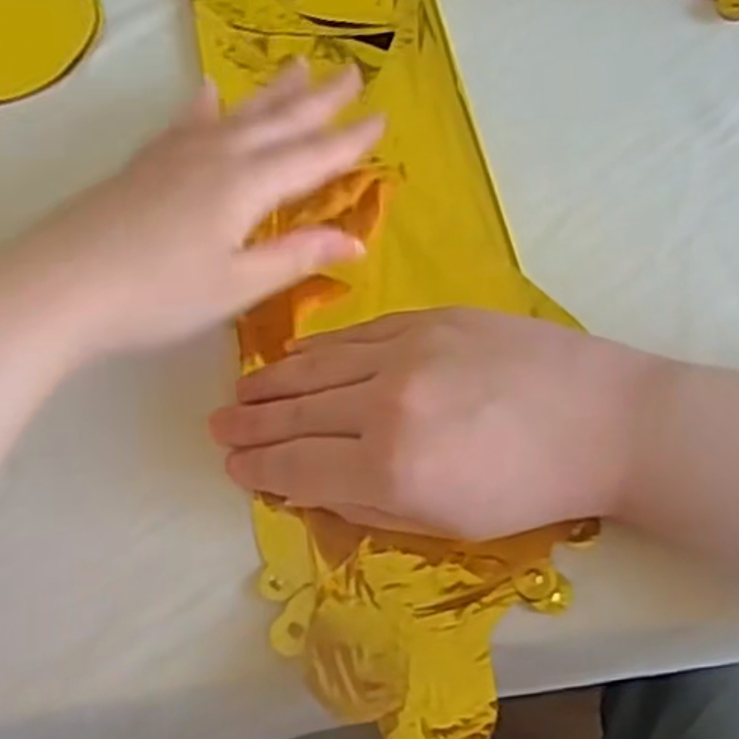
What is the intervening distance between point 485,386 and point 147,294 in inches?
4.93

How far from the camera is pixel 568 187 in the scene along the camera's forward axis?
1.357 ft

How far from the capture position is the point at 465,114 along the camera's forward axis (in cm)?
43.3

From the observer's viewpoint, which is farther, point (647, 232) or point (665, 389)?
point (647, 232)

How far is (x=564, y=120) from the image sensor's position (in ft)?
1.400

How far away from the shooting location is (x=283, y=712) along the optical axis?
0.362 metres

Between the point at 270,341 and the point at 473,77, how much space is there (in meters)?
0.159

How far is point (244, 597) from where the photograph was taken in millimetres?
364

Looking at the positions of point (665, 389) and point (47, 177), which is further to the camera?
point (47, 177)

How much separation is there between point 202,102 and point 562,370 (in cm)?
20.2

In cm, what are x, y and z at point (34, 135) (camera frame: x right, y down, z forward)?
(-16.1, -11.3, 45.9)

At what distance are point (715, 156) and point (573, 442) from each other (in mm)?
175

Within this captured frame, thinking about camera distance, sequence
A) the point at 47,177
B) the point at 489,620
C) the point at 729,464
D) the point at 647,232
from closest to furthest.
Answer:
the point at 729,464 → the point at 489,620 → the point at 647,232 → the point at 47,177

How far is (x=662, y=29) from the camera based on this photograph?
442mm

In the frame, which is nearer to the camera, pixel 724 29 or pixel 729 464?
pixel 729 464

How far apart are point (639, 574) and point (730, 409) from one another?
7.2 cm

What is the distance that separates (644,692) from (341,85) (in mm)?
382

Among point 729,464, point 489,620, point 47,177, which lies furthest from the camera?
point 47,177

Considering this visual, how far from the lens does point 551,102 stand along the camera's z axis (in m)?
0.431

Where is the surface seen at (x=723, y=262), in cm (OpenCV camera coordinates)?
(14.9, -4.5, 39.7)

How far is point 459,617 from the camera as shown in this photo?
351mm

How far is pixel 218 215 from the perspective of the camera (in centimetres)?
36.4

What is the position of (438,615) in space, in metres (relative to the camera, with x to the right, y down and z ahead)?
(0.025, 0.086, 0.352)
